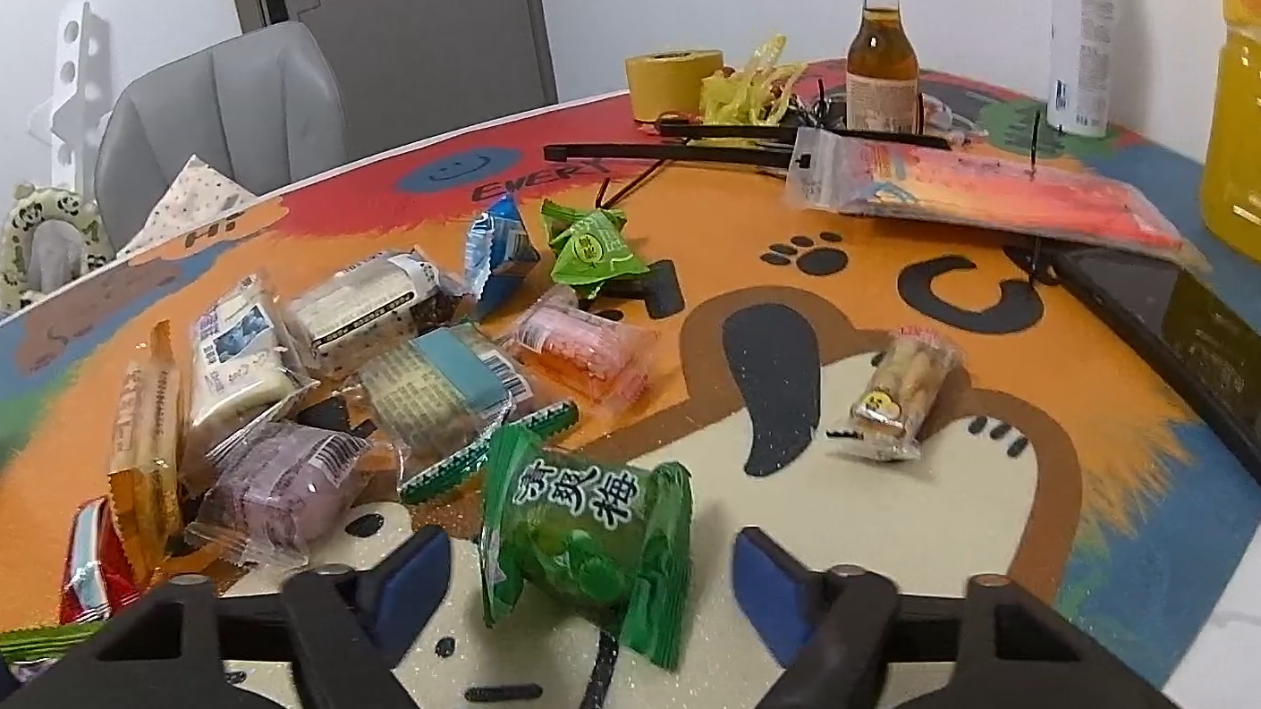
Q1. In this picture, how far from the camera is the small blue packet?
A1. Approx. 27.8 centimeters.

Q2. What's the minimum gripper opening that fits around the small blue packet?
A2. Approx. 3.2 centimeters.

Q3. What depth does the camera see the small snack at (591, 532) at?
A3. Approx. 14.5 centimeters.

